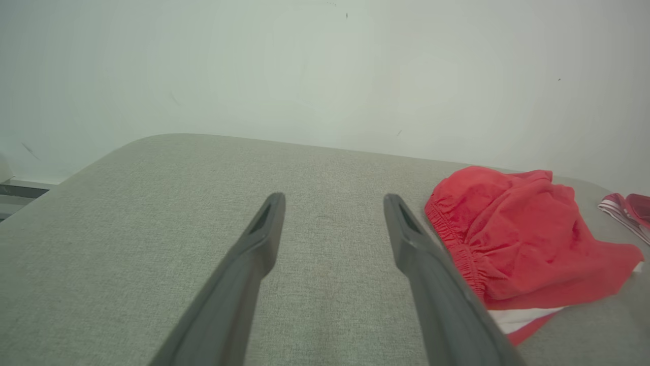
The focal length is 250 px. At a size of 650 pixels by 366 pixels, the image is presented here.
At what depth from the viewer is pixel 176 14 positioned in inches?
20.49

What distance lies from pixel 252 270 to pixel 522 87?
2.673 ft

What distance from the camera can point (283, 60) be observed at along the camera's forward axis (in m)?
0.57

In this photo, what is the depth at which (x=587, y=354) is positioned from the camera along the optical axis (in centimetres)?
19.6

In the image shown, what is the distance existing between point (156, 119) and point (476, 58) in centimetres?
82.4

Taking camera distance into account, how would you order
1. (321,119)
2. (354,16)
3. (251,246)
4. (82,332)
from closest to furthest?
(251,246)
(82,332)
(354,16)
(321,119)

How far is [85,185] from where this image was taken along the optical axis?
31.1 centimetres

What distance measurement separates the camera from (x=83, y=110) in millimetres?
616

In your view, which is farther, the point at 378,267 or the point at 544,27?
the point at 544,27

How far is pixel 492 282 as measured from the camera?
0.631 feet

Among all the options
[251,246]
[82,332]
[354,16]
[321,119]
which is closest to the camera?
[251,246]

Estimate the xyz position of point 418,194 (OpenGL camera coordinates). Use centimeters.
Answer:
(13.8, -0.4, -35.9)

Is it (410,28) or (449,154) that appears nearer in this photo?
(410,28)

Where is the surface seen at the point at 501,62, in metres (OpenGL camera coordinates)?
(0.435, 0.318, -0.585)

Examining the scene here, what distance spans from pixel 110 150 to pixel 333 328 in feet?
2.66

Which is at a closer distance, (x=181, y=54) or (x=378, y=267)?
(x=378, y=267)

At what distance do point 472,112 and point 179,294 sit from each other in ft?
2.44

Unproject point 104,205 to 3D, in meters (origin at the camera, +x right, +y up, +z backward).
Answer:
(-0.257, -0.016, -0.276)

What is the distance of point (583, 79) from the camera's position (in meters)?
0.60

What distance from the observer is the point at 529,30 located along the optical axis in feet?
1.80

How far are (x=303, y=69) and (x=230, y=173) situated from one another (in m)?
0.36

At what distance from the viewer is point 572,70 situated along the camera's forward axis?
594mm
